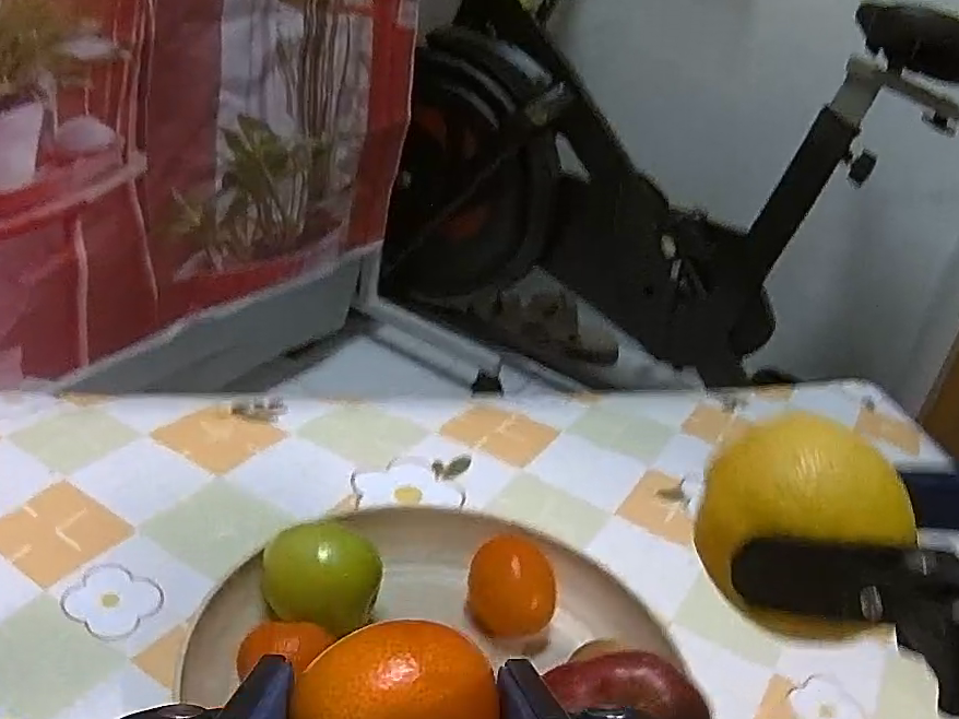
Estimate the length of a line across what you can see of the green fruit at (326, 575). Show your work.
Real size: about 4.7 cm
Opposite edges: (262, 556), (379, 592)
Apparent size = sqrt((379 - 262)^2 + (592 - 556)^2) = 122 px
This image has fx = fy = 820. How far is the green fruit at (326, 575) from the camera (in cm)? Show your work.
Depth = focal length * real size / apparent size = 820 * 4.7 / 122 = 31.6 cm
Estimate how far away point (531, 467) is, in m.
0.447
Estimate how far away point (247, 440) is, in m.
0.434
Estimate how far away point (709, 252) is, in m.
1.130
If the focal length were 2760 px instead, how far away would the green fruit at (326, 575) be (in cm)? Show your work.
Depth = focal length * real size / apparent size = 2760 * 4.7 / 122 = 106.3 cm
